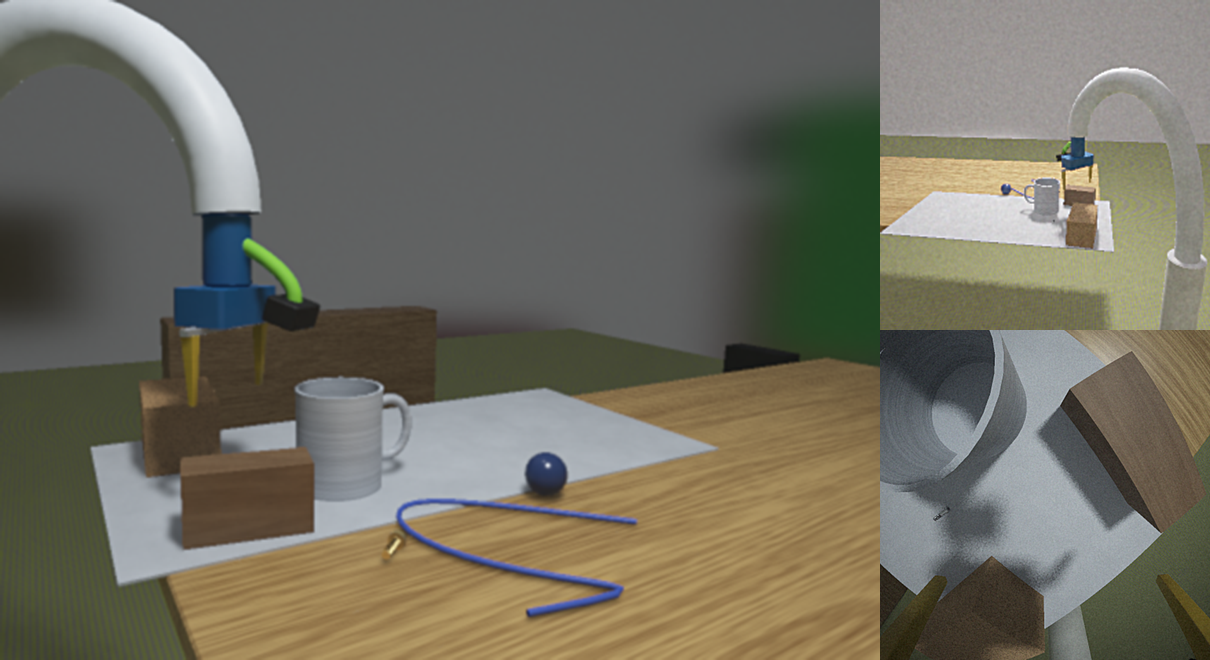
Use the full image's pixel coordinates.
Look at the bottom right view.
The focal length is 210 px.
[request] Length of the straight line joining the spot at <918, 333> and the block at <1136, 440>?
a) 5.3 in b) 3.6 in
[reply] a
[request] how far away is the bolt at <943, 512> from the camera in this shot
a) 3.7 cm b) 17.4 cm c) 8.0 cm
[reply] b
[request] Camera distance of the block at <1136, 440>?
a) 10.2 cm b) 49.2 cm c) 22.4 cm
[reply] a
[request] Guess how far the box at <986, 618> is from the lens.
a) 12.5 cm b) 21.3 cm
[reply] a
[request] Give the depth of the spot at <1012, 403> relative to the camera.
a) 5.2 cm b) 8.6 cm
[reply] b
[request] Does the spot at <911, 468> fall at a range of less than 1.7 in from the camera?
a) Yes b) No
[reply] b
